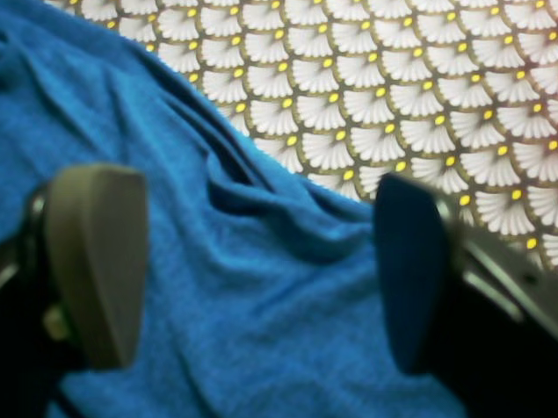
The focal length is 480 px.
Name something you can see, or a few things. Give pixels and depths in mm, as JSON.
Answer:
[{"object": "T-shirt fabric", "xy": [258, 345], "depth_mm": 210}]

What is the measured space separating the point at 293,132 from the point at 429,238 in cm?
20.0

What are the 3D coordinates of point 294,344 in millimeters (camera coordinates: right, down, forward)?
(7, 60, 210)

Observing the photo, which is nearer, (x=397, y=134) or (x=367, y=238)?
(x=367, y=238)

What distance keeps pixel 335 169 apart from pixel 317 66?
7.4 cm

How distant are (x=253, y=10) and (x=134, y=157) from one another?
0.133 metres

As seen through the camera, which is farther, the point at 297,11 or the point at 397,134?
the point at 297,11

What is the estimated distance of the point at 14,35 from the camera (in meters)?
0.292

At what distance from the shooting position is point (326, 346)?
8.22 inches

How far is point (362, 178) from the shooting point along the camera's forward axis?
0.262 meters

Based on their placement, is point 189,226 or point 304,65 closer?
point 189,226

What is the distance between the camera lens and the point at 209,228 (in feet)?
0.780

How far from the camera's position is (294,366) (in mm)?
204

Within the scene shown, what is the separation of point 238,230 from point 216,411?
0.085m

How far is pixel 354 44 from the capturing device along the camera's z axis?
30.8 centimetres

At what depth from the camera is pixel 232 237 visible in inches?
9.31

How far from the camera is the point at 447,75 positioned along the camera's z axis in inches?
11.62

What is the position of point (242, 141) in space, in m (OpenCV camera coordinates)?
(-0.020, -0.036, 0.265)
